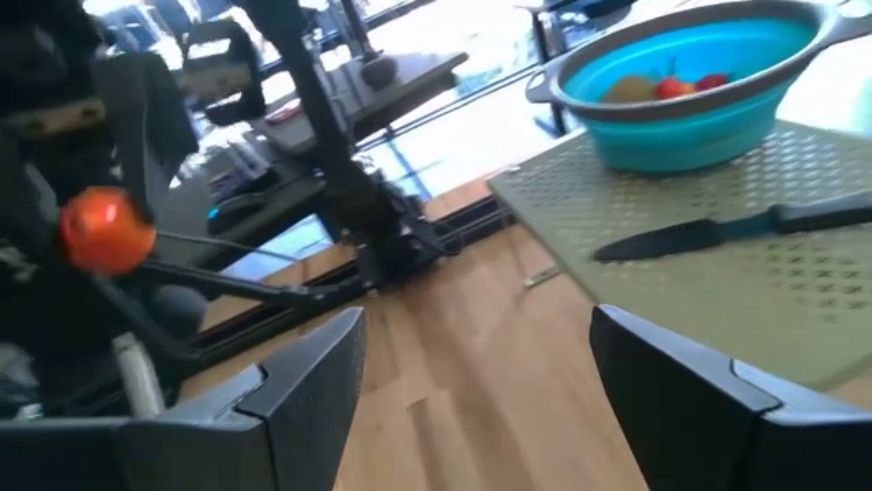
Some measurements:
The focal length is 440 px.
Which way along the left-right axis of the frame is the hand from the bowl at 755,40? left
gripper goes 10 in forward, fingertips short of the black-handled knife at 846,210? (Y/N) N
Looking at the picture, is the black-handled knife at 846,210 down or up from the bowl at 755,40? Just say which. down
To line up with the gripper, should the black-handled knife at 846,210 travel right or left across the picture? left
